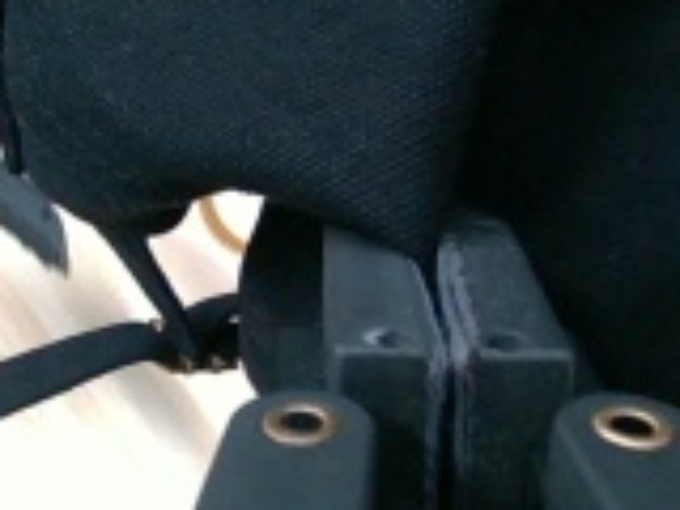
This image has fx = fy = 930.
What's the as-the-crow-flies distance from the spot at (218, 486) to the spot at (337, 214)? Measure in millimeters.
Roughly 36 millimeters.
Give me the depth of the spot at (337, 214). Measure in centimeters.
Its depth is about 9.3 centimeters.
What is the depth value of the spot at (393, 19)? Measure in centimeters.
The spot at (393, 19) sits about 9.1 centimeters away.
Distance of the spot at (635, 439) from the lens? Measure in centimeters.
That's 7.0 centimeters.
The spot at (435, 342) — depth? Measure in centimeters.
Looks like 8.2 centimeters.
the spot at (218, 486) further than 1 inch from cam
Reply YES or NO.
YES
